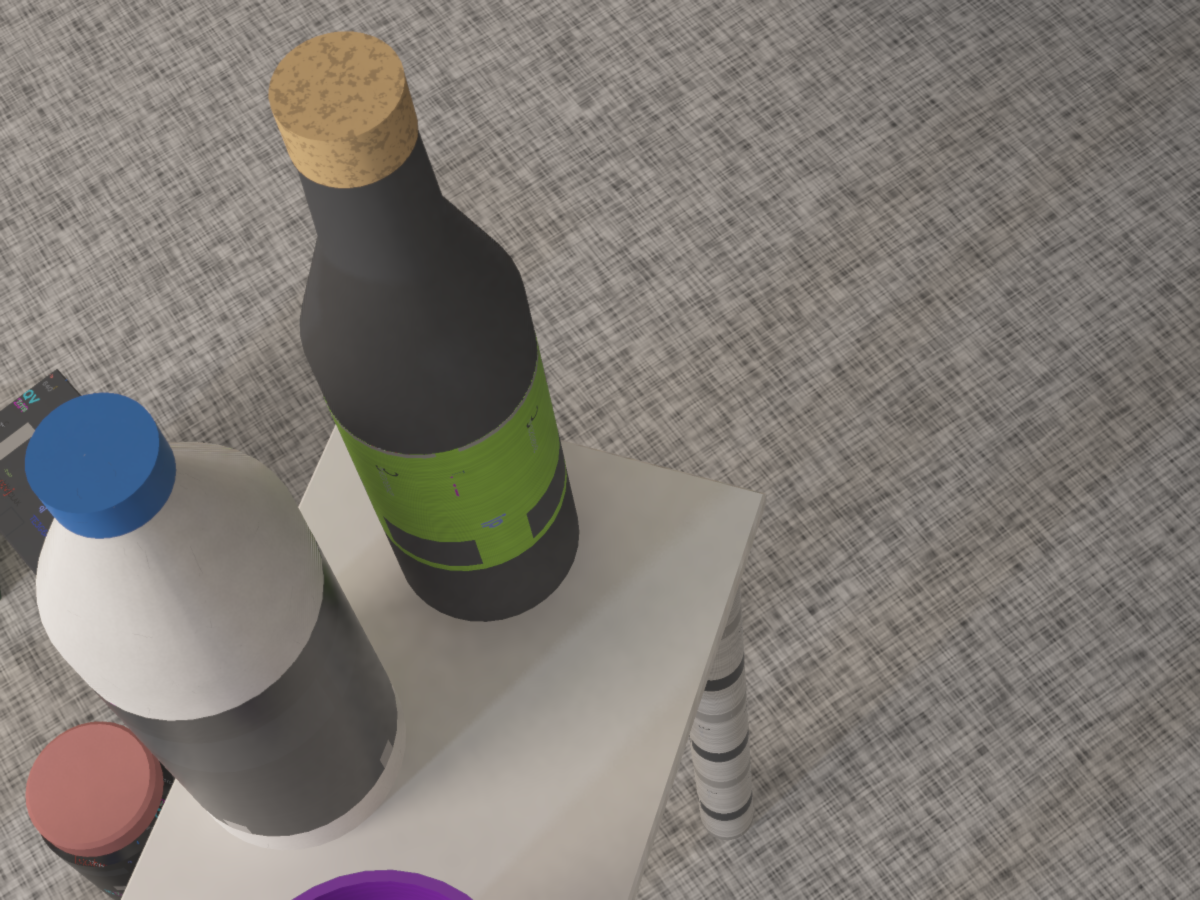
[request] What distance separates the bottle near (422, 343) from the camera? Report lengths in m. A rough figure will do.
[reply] Depth: 0.46 m.
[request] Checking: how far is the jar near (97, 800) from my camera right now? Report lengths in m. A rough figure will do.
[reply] I'd say 0.79 m.
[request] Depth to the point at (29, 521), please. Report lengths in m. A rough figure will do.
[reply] 0.82 m.
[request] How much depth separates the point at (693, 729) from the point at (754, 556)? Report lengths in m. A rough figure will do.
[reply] It's 0.19 m deeper.
